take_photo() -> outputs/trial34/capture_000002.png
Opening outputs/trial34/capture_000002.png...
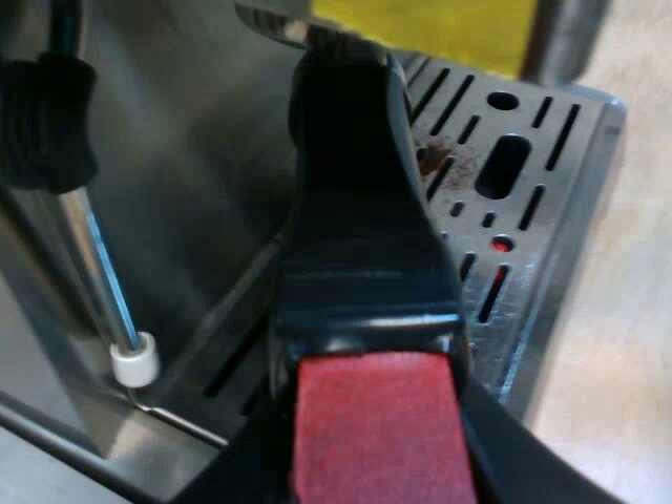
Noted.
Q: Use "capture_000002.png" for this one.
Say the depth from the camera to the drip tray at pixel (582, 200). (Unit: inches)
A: 12.6 in
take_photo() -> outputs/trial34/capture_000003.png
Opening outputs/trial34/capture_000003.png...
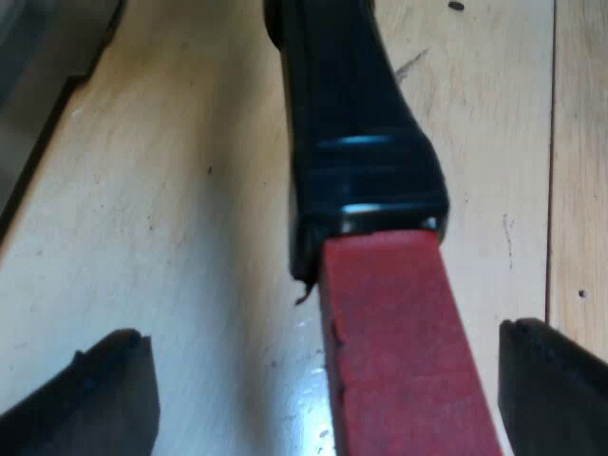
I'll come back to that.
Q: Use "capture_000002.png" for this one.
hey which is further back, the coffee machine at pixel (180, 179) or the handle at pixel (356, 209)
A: the coffee machine
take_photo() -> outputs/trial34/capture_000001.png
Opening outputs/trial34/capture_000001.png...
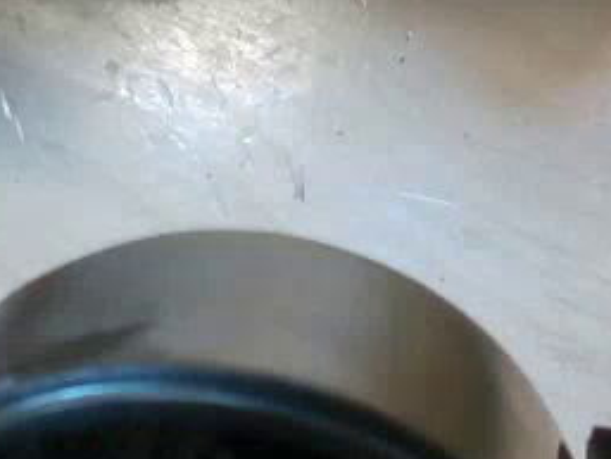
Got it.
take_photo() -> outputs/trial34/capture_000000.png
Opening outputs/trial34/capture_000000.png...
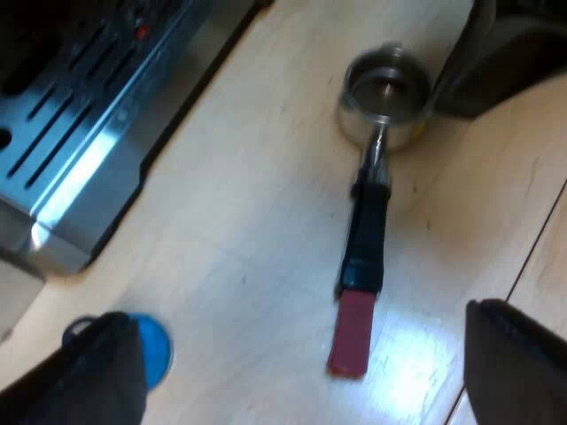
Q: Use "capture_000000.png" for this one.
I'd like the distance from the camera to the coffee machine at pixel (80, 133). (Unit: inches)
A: 13.3 in
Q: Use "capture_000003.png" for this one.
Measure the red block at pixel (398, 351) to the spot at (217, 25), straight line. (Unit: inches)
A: 11.9 in
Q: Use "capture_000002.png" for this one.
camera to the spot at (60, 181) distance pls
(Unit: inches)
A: 5.5 in
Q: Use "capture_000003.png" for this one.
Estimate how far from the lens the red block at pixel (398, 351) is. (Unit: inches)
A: 3.2 in
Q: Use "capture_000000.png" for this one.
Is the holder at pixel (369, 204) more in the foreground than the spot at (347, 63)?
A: yes
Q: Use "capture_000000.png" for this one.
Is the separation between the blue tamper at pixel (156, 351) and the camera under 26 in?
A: yes
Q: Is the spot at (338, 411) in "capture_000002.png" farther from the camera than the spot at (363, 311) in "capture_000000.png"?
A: no
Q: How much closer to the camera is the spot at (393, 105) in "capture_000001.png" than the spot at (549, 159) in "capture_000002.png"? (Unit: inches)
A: 3.4 in
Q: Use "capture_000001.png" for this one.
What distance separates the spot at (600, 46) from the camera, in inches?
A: 9.7 in
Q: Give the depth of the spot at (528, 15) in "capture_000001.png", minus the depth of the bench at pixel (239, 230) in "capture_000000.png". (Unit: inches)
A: -4.6 in
